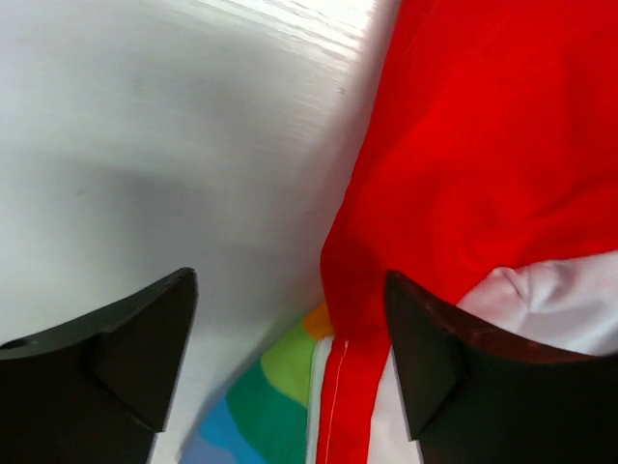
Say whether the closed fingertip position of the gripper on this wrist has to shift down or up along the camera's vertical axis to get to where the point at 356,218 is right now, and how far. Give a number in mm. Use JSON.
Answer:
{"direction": "up", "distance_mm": 24}

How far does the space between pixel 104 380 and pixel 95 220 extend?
0.105 meters

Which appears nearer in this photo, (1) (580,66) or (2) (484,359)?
(2) (484,359)

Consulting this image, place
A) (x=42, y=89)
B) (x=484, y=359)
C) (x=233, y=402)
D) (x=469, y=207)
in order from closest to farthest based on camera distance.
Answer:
(x=484, y=359) → (x=42, y=89) → (x=469, y=207) → (x=233, y=402)

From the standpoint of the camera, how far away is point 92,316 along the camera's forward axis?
96 mm

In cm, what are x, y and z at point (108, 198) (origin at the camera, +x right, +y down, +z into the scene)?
(-8.3, -1.6, 16.3)

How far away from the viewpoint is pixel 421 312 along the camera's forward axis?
0.099 metres

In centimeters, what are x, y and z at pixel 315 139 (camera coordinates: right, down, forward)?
(0.6, -4.1, 16.2)

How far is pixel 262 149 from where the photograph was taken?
6.35 inches

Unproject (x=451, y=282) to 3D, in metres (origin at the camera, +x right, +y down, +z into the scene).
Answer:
(0.072, 0.022, 0.181)

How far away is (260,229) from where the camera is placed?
7.04 inches

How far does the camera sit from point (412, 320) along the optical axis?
108 mm

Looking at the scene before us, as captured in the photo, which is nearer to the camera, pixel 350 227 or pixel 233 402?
pixel 350 227

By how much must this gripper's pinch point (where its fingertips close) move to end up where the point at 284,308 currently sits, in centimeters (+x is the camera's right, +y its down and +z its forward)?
(-0.4, 2.2, 5.2)

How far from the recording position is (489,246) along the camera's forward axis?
0.177 m

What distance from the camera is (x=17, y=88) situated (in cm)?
13.9

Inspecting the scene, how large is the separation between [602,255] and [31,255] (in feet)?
0.853

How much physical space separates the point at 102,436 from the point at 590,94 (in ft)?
0.652

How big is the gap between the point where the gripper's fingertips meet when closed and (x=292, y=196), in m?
0.042

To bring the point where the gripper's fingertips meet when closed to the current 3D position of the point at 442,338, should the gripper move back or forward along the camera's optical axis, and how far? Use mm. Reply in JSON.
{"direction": "back", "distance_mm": 65}

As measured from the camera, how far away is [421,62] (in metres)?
0.140

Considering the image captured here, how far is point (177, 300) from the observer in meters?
0.128

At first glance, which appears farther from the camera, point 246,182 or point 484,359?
point 246,182

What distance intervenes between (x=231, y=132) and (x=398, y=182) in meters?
0.072

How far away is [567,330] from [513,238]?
0.172 ft

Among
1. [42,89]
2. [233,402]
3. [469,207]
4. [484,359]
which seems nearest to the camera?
[484,359]

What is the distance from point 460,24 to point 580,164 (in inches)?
3.28
